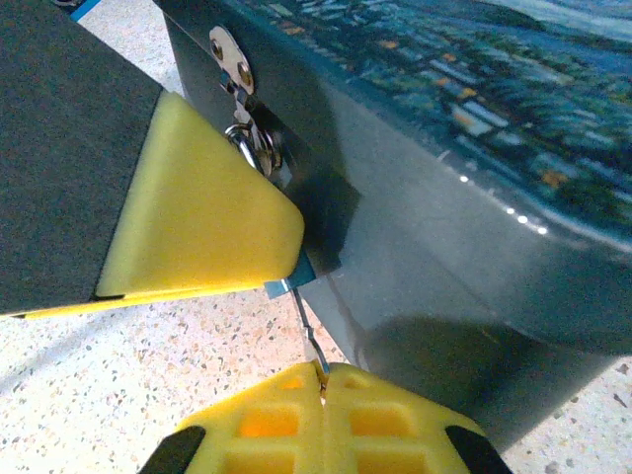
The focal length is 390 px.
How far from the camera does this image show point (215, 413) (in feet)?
0.22

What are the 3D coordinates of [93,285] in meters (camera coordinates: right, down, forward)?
(-0.031, 0.006, 0.053)

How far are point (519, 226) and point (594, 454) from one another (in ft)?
0.38

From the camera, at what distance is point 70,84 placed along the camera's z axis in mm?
55

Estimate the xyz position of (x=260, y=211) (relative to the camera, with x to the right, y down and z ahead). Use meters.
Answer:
(-0.011, -0.006, 0.074)

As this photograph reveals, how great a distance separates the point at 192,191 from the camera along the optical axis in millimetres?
61

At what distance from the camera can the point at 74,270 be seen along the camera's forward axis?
5.2 centimetres

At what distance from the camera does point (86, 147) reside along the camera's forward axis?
5.4 cm

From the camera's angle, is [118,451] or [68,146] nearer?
[68,146]

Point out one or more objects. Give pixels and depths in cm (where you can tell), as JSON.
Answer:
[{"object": "tin", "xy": [474, 148], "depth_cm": 4.3}, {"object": "key", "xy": [308, 331]}, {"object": "hasp", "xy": [229, 54], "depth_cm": 8.2}]

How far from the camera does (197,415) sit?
6.8 centimetres

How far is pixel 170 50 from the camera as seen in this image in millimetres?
352

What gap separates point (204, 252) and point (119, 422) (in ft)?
0.51

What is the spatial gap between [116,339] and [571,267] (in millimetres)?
215

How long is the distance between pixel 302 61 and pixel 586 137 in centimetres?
4.1

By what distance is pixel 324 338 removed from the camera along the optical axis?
0.16m

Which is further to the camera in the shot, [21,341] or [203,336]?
[21,341]

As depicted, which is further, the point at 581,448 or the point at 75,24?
the point at 581,448
